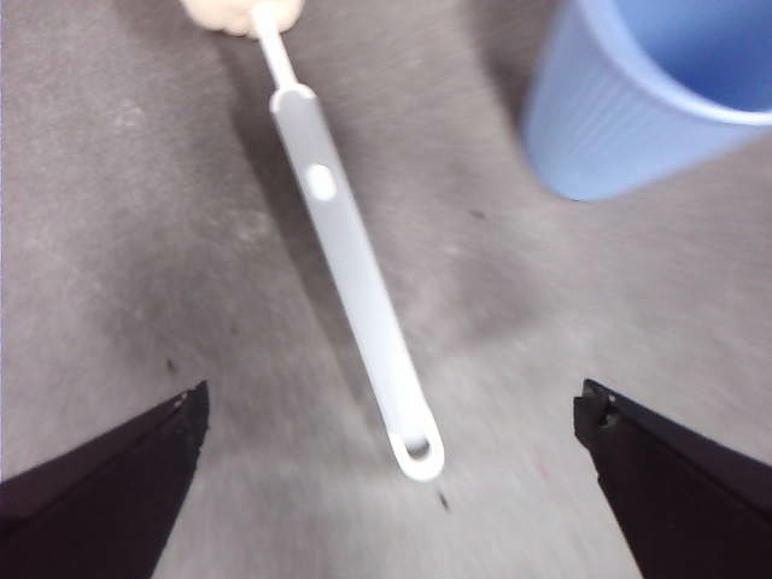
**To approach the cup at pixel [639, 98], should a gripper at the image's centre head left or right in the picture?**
Right.

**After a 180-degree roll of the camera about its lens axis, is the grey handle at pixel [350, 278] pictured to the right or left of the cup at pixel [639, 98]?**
Right.

